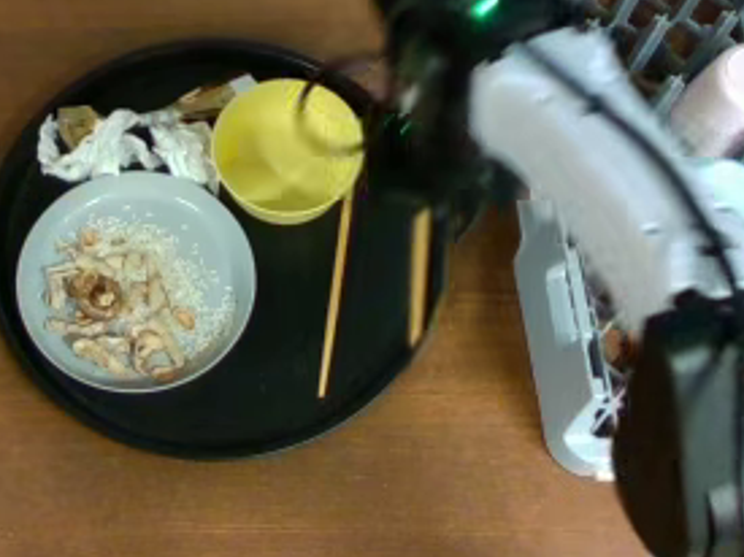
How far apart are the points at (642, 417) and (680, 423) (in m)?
0.032
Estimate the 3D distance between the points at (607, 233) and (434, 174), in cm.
22.5
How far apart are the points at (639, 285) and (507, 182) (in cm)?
27.9
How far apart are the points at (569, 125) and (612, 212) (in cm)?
5.2
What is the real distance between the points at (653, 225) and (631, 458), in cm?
10.2
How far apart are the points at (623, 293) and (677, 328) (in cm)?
6.6
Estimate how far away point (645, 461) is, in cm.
52.7
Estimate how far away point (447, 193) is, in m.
0.798
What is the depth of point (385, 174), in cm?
80.5
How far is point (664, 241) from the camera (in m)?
0.522
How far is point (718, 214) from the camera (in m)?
0.528
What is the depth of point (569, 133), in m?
0.573
